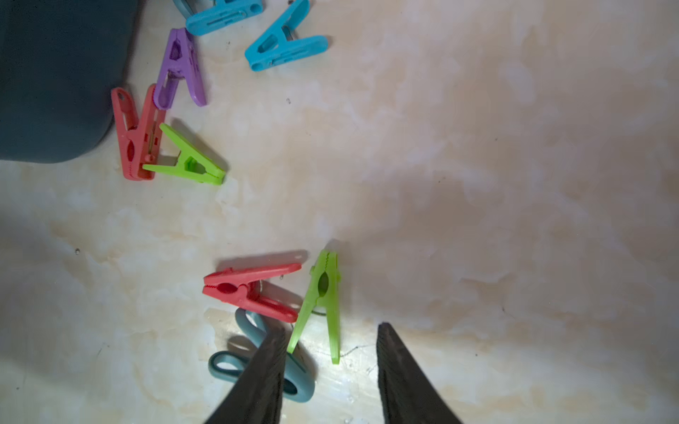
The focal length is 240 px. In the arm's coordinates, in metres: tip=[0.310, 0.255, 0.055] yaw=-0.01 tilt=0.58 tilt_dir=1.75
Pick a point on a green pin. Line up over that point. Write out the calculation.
Green pin: pixel (323, 294)
Where the gripper would land: (343, 307)
Error right in the picture ≈ -0.011 m
Error up in the picture ≈ 0.010 m
Picture right, in the arm's axes = (cos(yaw), sin(yaw)) = (cos(-0.01), sin(-0.01)) = (1.000, -0.010)
Picture up, in the arm's axes = (-sin(yaw), cos(yaw)) = (0.010, 1.000)
Move = error right × picture right + error up × picture up = -0.011 × (1.000, -0.010) + 0.010 × (0.010, 1.000) = (-0.011, 0.010) m
Goal = tip + move = (0.310, 0.255) + (-0.011, 0.010) = (0.299, 0.265) m
Length of the move = √((-0.011)² + 0.010²) = 0.015 m
Lined up before the move (within 0.02 m)? 0.015 < 0.02, so yes
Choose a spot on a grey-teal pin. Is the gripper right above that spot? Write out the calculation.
Grey-teal pin: pixel (225, 364)
Where the gripper would land: (343, 307)
Error right in the picture ≈ -0.071 m
Error up in the picture ≈ -0.033 m
Picture right, in the arm's axes = (cos(yaw), sin(yaw)) = (cos(-0.01), sin(-0.01)) = (1.000, -0.010)
Picture up, in the arm's axes = (-sin(yaw), cos(yaw)) = (0.010, 1.000)
Move = error right × picture right + error up × picture up = -0.071 × (1.000, -0.010) + (-0.033) × (0.010, 1.000) = (-0.071, -0.032) m
Goal = tip + move = (0.310, 0.255) + (-0.071, -0.032) = (0.239, 0.223) m
Length of the move = √((-0.071)² + (-0.032)²) = 0.078 m
Lined up (within 0.02 m)? 0.078 ≥ 0.02, so no
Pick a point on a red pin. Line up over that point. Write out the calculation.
Red pin: pixel (253, 290)
Where the gripper would land: (343, 307)
Error right in the picture ≈ -0.053 m
Error up in the picture ≈ 0.009 m
Picture right, in the arm's axes = (cos(yaw), sin(yaw)) = (cos(-0.01), sin(-0.01)) = (1.000, -0.010)
Picture up, in the arm's axes = (-sin(yaw), cos(yaw)) = (0.010, 1.000)
Move = error right × picture right + error up × picture up = -0.053 × (1.000, -0.010) + 0.009 × (0.010, 1.000) = (-0.053, 0.010) m
Goal = tip + move = (0.310, 0.255) + (-0.053, 0.010) = (0.257, 0.265) m
Length of the move = √((-0.053)² + 0.010²) = 0.054 m
Lined up before the move (within 0.02 m)? 0.054 ≥ 0.02, so no
